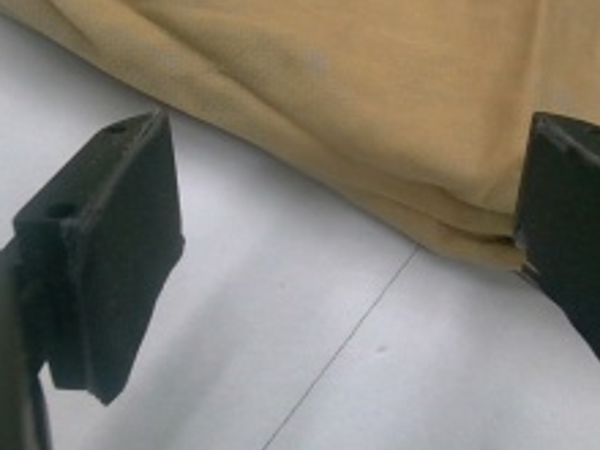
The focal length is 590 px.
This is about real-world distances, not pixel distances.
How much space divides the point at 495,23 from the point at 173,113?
10.4cm

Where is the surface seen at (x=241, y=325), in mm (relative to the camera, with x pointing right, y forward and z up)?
(-15, 150, -25)

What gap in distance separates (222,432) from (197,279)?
0.125ft

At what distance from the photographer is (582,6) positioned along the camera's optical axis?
191mm

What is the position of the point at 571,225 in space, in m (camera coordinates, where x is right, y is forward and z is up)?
(0.045, 0.097, 0.000)

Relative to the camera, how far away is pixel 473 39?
17.9cm

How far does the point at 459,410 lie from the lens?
0.495 feet

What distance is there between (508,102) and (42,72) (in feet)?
0.439

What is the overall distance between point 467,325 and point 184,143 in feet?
0.311

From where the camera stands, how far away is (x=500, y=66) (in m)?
0.173

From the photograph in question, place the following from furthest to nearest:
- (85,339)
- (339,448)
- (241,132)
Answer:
(241,132), (339,448), (85,339)

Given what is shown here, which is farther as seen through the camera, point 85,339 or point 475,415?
point 475,415

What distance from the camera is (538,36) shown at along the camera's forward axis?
177mm

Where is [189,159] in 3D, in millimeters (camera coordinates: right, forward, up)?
(-31, 168, 19)

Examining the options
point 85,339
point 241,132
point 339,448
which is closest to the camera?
point 85,339

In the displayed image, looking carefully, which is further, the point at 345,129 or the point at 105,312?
the point at 345,129

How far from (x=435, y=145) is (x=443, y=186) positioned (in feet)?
0.036

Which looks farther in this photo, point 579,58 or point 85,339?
point 579,58

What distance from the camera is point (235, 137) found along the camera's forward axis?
175 mm

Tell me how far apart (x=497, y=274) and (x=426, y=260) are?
2.2cm

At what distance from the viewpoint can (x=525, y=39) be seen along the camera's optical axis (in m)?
0.179

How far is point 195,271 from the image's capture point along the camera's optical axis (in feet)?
0.506

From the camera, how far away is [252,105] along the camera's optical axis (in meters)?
0.160
